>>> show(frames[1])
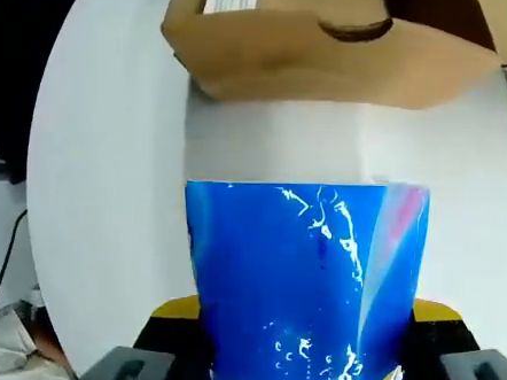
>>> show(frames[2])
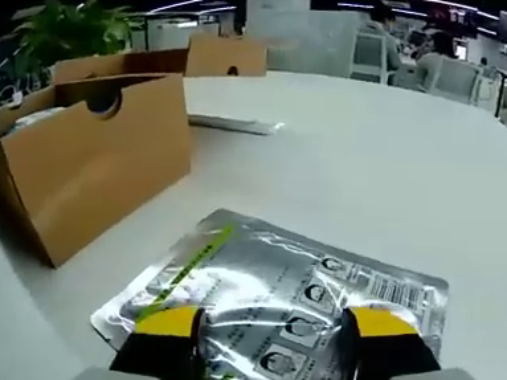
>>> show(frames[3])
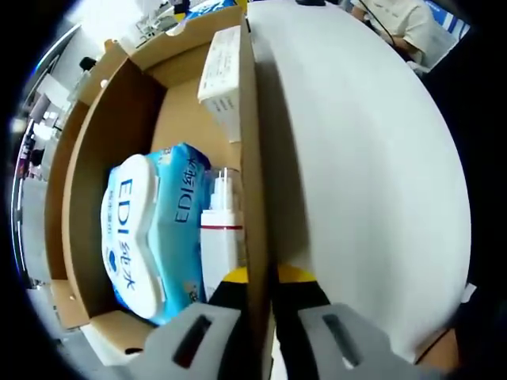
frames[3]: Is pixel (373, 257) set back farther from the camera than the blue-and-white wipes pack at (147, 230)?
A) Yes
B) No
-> A) Yes
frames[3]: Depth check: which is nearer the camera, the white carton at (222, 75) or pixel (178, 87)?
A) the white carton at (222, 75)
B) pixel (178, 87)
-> A) the white carton at (222, 75)
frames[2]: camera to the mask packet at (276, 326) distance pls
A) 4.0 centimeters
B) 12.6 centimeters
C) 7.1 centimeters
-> B) 12.6 centimeters
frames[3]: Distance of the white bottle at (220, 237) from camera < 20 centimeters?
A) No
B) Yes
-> B) Yes
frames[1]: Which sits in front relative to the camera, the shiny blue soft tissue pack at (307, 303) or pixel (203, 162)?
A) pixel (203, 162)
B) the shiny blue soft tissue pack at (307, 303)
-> B) the shiny blue soft tissue pack at (307, 303)
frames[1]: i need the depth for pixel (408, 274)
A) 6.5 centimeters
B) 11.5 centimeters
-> A) 6.5 centimeters
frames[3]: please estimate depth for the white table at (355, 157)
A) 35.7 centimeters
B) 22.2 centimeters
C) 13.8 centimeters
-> C) 13.8 centimeters
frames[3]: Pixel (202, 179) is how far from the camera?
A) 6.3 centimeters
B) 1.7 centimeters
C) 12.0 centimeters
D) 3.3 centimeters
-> C) 12.0 centimeters
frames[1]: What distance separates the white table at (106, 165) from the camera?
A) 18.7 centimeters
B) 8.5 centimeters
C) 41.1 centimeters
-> A) 18.7 centimeters
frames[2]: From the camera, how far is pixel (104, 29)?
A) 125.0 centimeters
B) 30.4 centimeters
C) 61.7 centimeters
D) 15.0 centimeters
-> C) 61.7 centimeters
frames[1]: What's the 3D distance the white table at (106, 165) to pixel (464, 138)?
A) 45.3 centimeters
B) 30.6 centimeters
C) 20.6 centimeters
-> B) 30.6 centimeters
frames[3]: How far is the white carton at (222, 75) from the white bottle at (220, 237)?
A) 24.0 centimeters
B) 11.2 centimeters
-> B) 11.2 centimeters
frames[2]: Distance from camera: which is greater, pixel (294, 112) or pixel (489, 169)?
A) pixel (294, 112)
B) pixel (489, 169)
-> A) pixel (294, 112)
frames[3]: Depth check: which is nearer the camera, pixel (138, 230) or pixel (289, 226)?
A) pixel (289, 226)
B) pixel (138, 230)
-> B) pixel (138, 230)
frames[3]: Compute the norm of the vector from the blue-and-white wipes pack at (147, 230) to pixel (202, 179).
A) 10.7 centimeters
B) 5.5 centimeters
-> B) 5.5 centimeters
